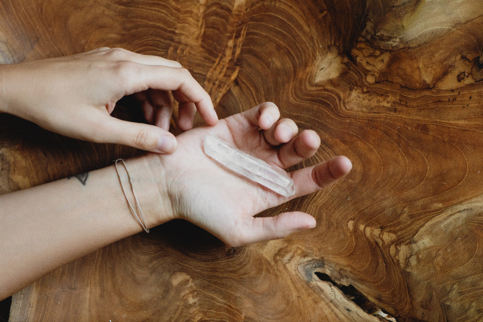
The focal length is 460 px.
(1) Please give distance of the quartz crystal at (x=249, y=166) from the thin gold bracelet at (x=132, y=189).
Solution: 10 cm
(2) Distance from the point at (x=352, y=237) to the point at (x=365, y=167)?
Solution: 6 cm
(3) From this vantage point, how far off is the thin gold bracelet at (x=132, y=189)?
Solution: 37 cm
